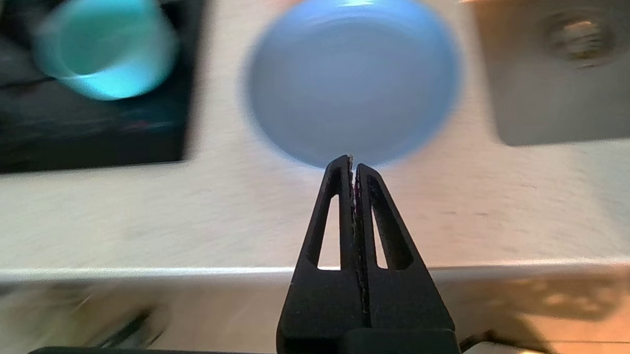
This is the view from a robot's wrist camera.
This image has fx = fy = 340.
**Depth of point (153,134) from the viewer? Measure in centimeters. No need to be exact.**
33 cm

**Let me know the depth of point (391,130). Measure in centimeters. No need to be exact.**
30 cm

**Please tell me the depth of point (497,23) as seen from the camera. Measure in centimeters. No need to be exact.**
32 cm

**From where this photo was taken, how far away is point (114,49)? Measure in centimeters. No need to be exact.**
34 cm

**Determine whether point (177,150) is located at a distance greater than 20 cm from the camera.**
Yes

